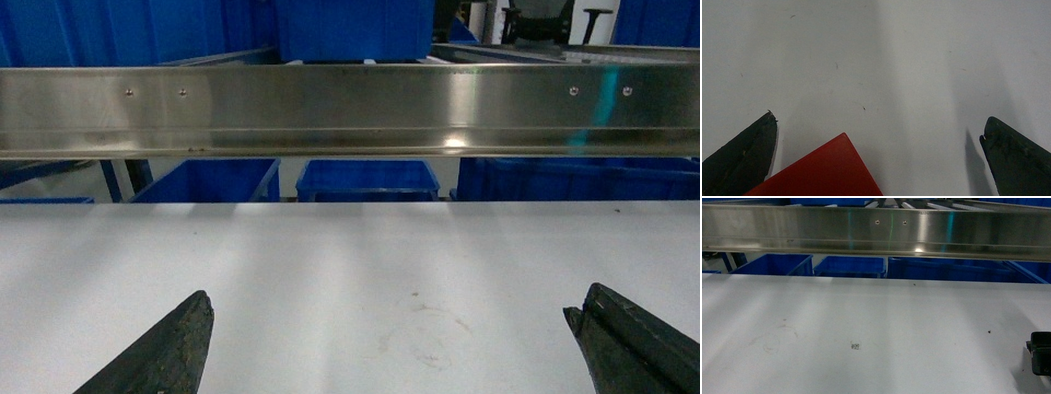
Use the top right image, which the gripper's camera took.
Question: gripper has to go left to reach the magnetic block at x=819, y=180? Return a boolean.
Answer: true

